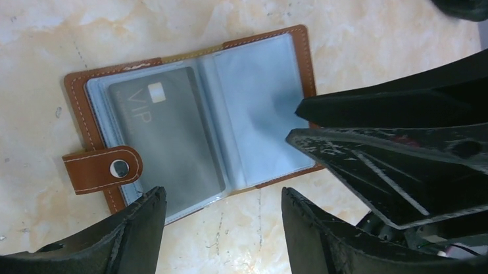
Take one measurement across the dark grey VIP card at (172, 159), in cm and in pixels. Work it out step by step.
Actual size ≈ 8.5 cm
Edges: (149, 75), (186, 208)
Size in the image = √((186 − 149)² + (208 − 75)²) = 138 px
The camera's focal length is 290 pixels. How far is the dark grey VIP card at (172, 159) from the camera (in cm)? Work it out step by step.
Distance from the camera = focal length × actual size / size in the image = 290 × 8.5 / 138 = 17.9 cm
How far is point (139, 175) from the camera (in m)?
0.15
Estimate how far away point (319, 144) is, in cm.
14.9
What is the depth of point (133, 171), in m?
0.15
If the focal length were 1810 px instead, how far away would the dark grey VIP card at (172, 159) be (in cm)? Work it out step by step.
Distance from the camera = focal length × actual size / size in the image = 1810 × 8.5 / 138 = 111.5 cm
